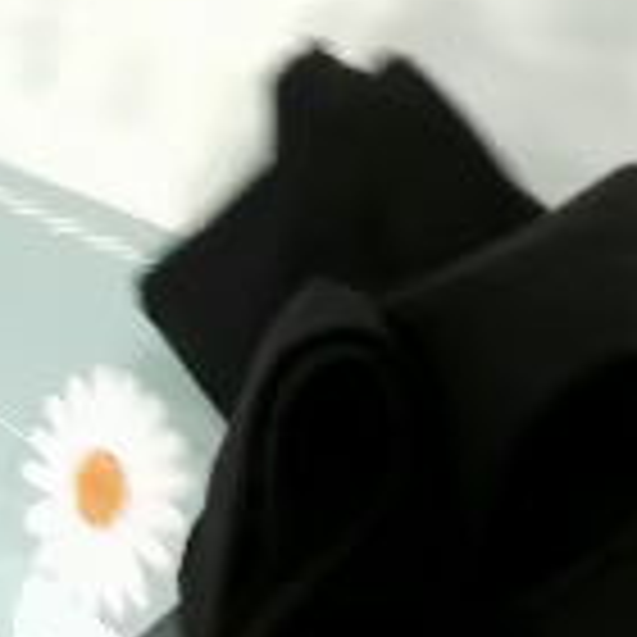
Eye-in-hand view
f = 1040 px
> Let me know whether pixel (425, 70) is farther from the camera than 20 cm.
Yes
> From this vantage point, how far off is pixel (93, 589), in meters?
I'd say 0.513 m.
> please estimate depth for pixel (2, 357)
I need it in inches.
Roughly 22.4 in.
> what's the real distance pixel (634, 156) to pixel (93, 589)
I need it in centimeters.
My estimate is 32.2 cm.
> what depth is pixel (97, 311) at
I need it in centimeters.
I'd say 52.8 cm.
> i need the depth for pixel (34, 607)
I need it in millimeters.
538 mm from the camera.
